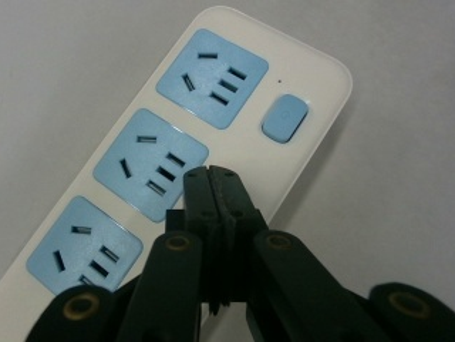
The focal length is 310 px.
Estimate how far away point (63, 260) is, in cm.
11.4
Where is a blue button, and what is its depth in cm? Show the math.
Position in the image: (285, 120)
Edge pixels: (271, 137), (298, 97)
Size in pixels = sqrt((298 - 271)^2 + (137 - 97)^2) = 48 px
Physical size: about 1.9 cm
Depth = focal length * physical size / size in pixels = 310 * 1.9 / 48 = 12.3 cm
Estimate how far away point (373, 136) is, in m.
0.14
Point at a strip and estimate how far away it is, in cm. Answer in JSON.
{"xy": [151, 163], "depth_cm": 11.8}
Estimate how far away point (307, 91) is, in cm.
11.7
